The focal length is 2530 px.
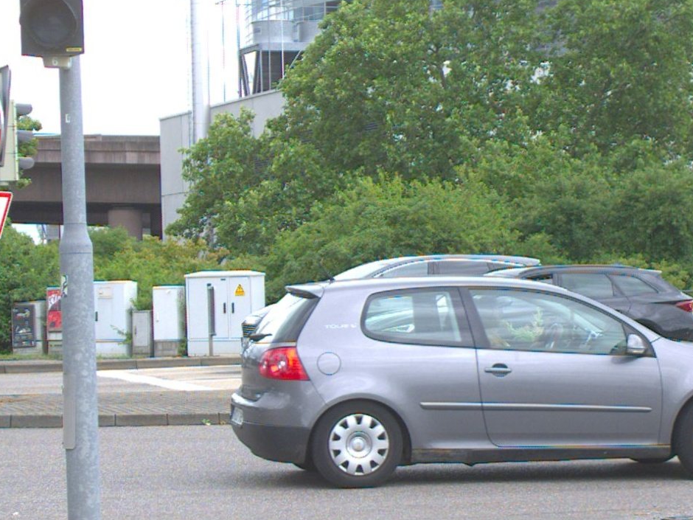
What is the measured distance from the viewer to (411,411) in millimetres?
17296

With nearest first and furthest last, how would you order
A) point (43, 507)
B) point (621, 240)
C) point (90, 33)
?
1. point (90, 33)
2. point (43, 507)
3. point (621, 240)

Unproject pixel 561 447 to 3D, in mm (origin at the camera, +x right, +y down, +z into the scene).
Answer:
(1485, 1287, 17500)

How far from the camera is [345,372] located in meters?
17.2

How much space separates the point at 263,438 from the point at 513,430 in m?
1.72

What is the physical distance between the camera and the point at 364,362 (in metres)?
17.4

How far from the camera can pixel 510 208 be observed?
2105 inches

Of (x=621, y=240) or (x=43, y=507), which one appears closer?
(x=43, y=507)

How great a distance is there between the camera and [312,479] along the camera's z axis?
1717 centimetres

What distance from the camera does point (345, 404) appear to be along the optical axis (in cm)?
1723

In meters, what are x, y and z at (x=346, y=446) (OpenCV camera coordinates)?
(0.00, 1.26, 17.23)

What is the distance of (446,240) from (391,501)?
3543 centimetres

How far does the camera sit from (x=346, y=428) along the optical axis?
17.3 meters

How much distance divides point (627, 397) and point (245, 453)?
2675 mm

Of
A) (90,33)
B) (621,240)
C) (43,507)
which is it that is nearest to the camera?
(90,33)

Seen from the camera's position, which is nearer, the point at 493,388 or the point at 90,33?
the point at 90,33

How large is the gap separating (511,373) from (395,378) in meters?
0.81

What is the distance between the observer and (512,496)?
17.1m

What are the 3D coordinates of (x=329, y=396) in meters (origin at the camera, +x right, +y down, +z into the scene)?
(-0.12, 0.93, 17.22)

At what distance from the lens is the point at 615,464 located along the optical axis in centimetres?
1761

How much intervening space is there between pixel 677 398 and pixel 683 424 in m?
0.26

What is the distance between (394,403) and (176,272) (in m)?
36.9
